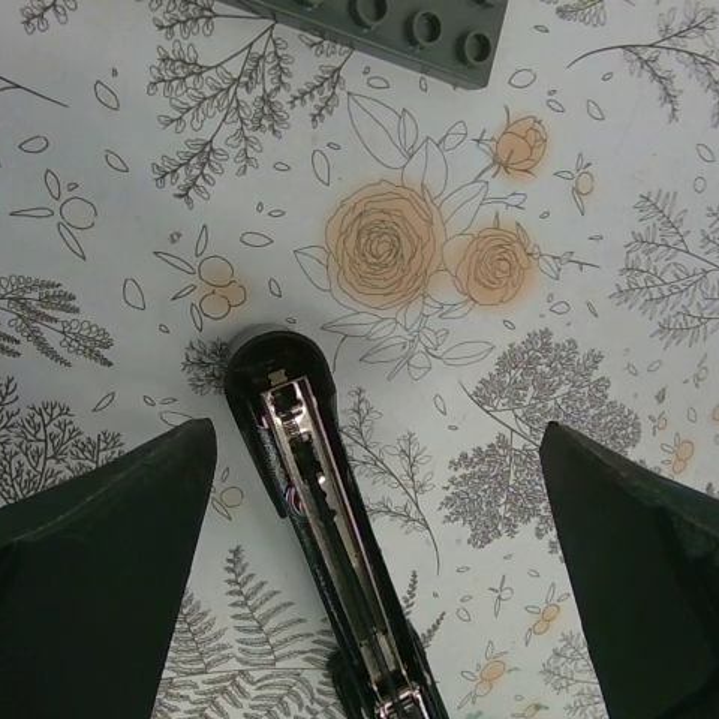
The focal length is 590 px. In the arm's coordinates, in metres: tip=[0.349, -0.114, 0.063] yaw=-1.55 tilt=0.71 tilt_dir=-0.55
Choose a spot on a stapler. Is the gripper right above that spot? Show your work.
Stapler: at (280, 388)
Spot straight below the gripper: (348, 409)
Gap right in the picture ≈ -0.018 m
Gap up in the picture ≈ 0.007 m
Picture right, in the arm's axes = (cos(yaw), sin(yaw)) = (cos(-1.55), sin(-1.55)) = (0.021, -1.000)
Picture up, in the arm's axes = (-sin(yaw), cos(yaw)) = (1.000, 0.021)
Move = gap right × picture right + gap up × picture up = -0.018 × (0.021, -1.000) + 0.007 × (1.000, 0.021) = (0.007, 0.018) m
Goal = tip + move = (0.349, -0.114) + (0.007, 0.018) = (0.356, -0.096) m
Distance to move = √(0.007² + 0.018²) = 0.019 m
Lined up (within 0.02 m)? 0.019 < 0.02, so yes
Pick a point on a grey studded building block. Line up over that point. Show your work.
Grey studded building block: at (441, 38)
Spot straight below the gripper: (348, 409)
Gap right in the picture ≈ 0.030 m
Gap up in the picture ≈ 0.098 m
Picture right, in the arm's axes = (cos(yaw), sin(yaw)) = (cos(-1.55), sin(-1.55)) = (0.021, -1.000)
Picture up, in the arm's axes = (-sin(yaw), cos(yaw)) = (1.000, 0.021)
Move = gap right × picture right + gap up × picture up = 0.030 × (0.021, -1.000) + 0.098 × (1.000, 0.021) = (0.099, -0.028) m
Goal = tip + move = (0.349, -0.114) + (0.099, -0.028) = (0.448, -0.142) m
Distance to move = √(0.099² + (-0.028)²) = 0.103 m
Lined up to begin with (within 0.02 m)? 0.103 ≥ 0.02, so no
